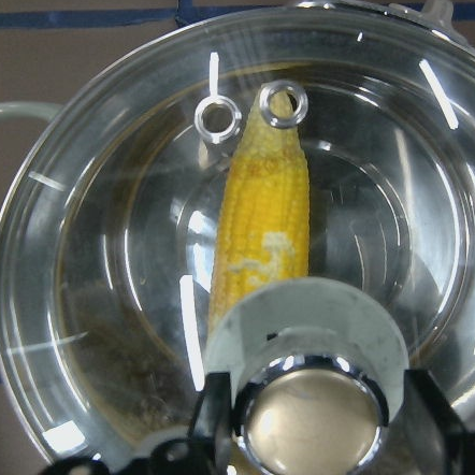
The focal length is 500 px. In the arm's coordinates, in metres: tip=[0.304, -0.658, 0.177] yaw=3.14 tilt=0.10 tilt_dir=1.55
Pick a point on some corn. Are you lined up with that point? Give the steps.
Corn: pixel (262, 238)
Going straight down, the gripper lands at: (318, 400)
Offset right in the picture: about -0.021 m
Offset up in the picture: about 0.034 m
Picture right, in the arm's axes = (cos(yaw), sin(yaw)) = (cos(3.14), sin(3.14)) = (-1.000, 0.002)
Picture up, in the arm's axes = (-sin(yaw), cos(yaw)) = (-0.002, -1.000)
Move = offset right * picture right + offset up * picture up = -0.021 * (-1.000, 0.002) + 0.034 * (-0.002, -1.000) = (0.021, -0.034) m
Goal = tip + move = (0.304, -0.658) + (0.021, -0.034) = (0.325, -0.692) m
Distance to move = sqrt(0.021^2 + (-0.034)^2) = 0.040 m
Lined up (within 0.02 m)? 0.040 >= 0.02, so no
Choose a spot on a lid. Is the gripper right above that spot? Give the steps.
Lid: pixel (454, 209)
Going straight down, the gripper lands at: (318, 400)
Offset right in the picture: about 0.080 m
Offset up in the picture: about 0.041 m
Picture right, in the arm's axes = (cos(yaw), sin(yaw)) = (cos(3.14), sin(3.14)) = (-1.000, 0.002)
Picture up, in the arm's axes = (-sin(yaw), cos(yaw)) = (-0.002, -1.000)
Move = offset right * picture right + offset up * picture up = 0.080 * (-1.000, 0.002) + 0.041 * (-0.002, -1.000) = (-0.080, -0.041) m
Goal = tip + move = (0.304, -0.658) + (-0.080, -0.041) = (0.224, -0.699) m
Distance to move = sqrt((-0.080)^2 + (-0.041)^2) = 0.090 m
Lined up (within 0.02 m)? 0.090 >= 0.02, so no
